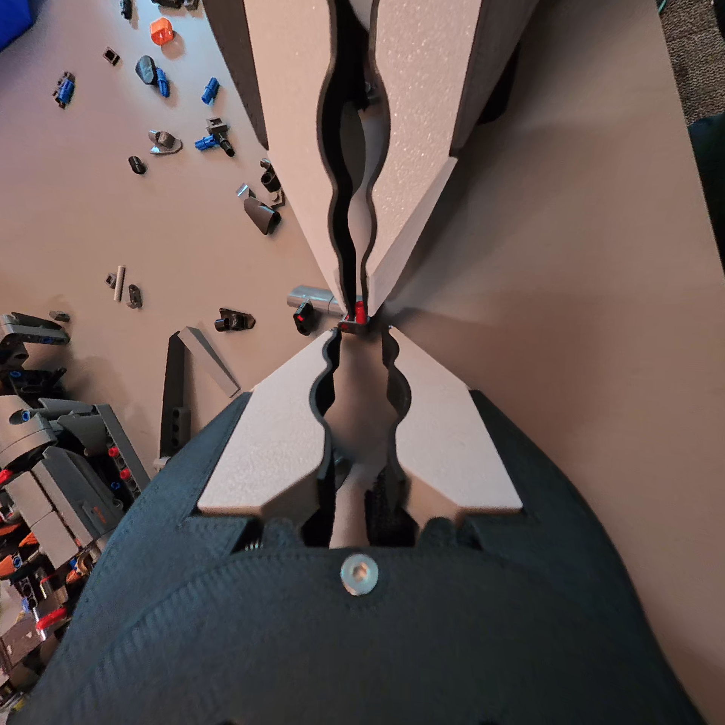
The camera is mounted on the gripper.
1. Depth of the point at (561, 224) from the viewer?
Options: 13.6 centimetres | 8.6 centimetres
13.6 centimetres
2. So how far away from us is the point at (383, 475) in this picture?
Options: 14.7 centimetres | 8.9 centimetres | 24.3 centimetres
14.7 centimetres
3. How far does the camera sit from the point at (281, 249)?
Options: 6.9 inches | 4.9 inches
6.9 inches
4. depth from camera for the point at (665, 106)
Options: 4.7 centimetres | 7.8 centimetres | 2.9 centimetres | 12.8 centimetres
12.8 centimetres
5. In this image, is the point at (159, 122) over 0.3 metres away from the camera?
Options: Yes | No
No
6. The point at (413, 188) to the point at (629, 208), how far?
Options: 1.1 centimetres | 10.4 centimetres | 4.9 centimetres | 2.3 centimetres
10.4 centimetres
